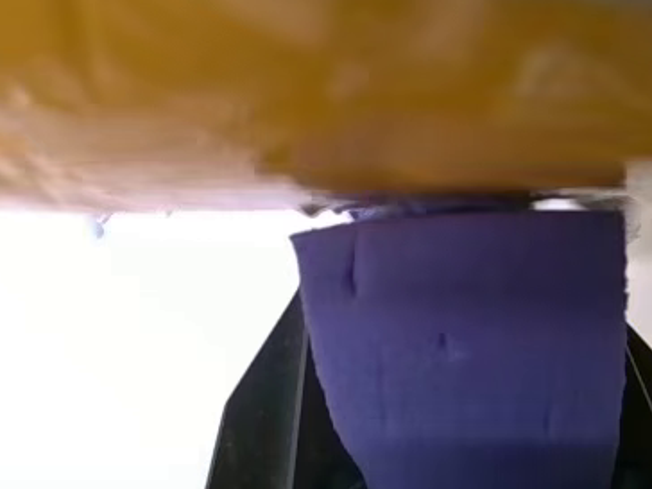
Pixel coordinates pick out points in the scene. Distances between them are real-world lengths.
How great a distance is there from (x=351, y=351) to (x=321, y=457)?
0.033 ft

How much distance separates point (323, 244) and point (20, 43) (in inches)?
1.20

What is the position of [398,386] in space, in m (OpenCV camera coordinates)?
(0.006, 0.012, 0.063)

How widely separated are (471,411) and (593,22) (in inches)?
1.33

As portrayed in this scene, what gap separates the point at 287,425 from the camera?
6.5cm

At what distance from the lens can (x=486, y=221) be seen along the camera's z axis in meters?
0.061

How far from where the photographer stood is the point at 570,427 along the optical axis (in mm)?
61

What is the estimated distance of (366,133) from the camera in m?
0.065

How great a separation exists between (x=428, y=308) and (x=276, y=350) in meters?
0.019

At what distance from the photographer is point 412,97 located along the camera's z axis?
0.060 m

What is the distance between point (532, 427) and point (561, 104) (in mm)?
28

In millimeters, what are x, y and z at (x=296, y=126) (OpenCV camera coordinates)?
(-3, -11, 65)

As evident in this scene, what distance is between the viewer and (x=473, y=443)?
0.205 ft

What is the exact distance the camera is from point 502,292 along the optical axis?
6.0 centimetres

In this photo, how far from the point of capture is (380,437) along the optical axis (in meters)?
0.064

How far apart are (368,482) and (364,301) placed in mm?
17

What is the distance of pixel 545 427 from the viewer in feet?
0.201

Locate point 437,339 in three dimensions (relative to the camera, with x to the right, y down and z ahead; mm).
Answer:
(10, 8, 61)
